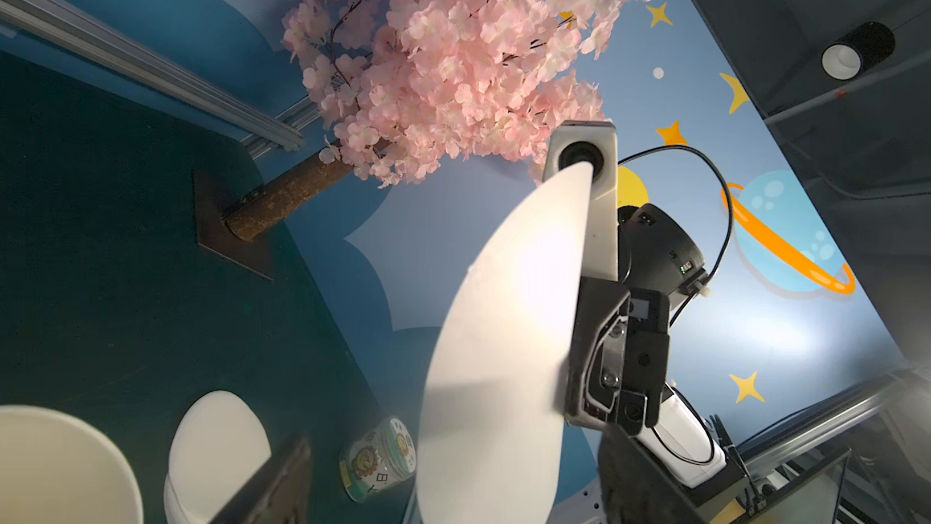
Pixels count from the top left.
### What vertical offset, in the gripper frame, lies between the lid located at x=221, y=445 and the gripper's approach axis?
down 28.5 centimetres

### From the tips of the fingers, how far forward along the approach axis is the lid located at x=221, y=445?
18.4 centimetres

### Is the lid located at x=221, y=445 to your left, gripper-wise?
yes

